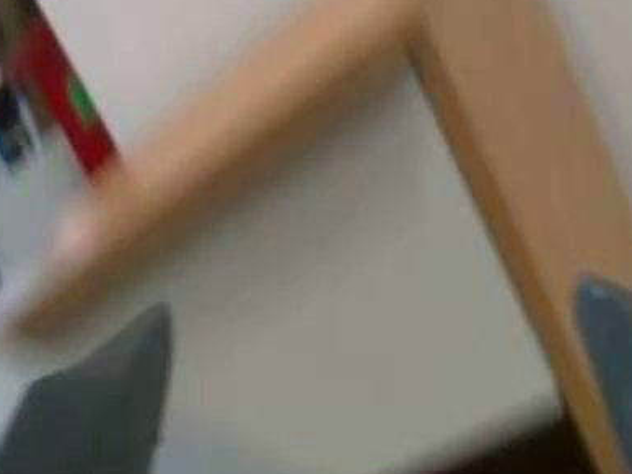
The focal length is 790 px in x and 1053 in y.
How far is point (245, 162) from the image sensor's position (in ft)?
1.20

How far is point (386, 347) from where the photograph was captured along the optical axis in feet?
1.33

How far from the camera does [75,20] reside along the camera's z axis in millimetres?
789

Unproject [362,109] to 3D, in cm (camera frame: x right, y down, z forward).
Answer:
(2.1, -4.3, 35.9)

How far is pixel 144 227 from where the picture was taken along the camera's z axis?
0.40m

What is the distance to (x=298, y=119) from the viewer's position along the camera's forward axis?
351 mm

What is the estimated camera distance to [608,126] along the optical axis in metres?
0.70

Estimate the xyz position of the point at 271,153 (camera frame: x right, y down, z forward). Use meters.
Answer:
(-0.020, -0.028, 0.363)

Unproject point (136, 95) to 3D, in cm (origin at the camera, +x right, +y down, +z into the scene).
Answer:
(-18.0, -10.6, 80.0)

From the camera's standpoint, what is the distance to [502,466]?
75.5 centimetres

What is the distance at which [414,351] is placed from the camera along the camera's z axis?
404 mm

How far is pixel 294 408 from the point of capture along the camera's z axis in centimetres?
43.5
